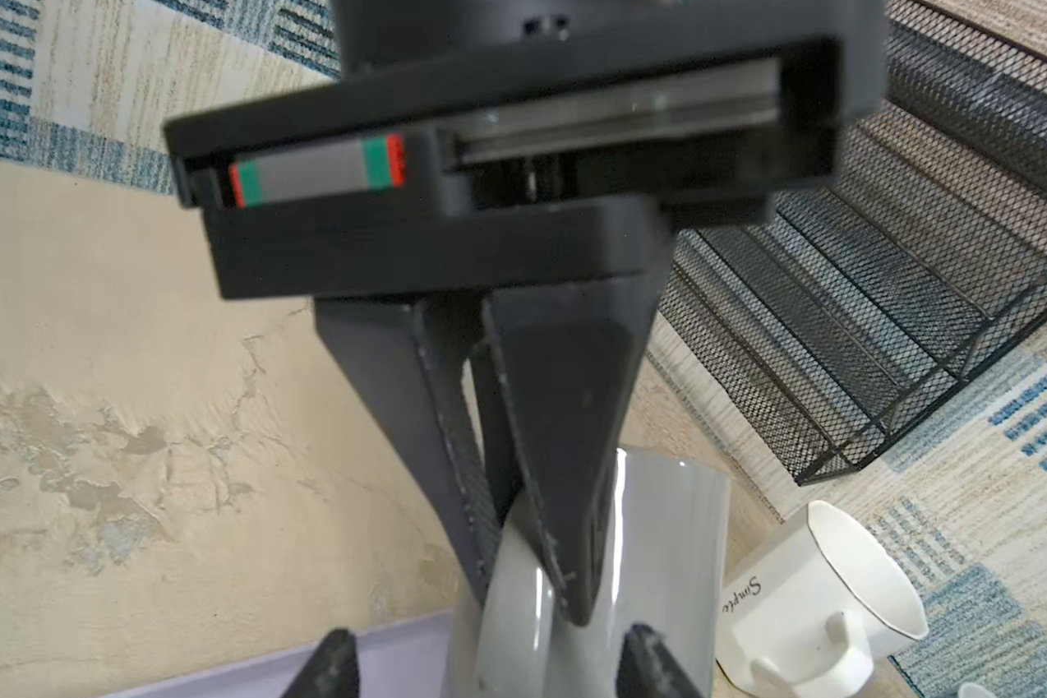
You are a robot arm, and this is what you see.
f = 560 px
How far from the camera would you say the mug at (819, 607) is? 0.321 m
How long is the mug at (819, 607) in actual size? 0.129 m
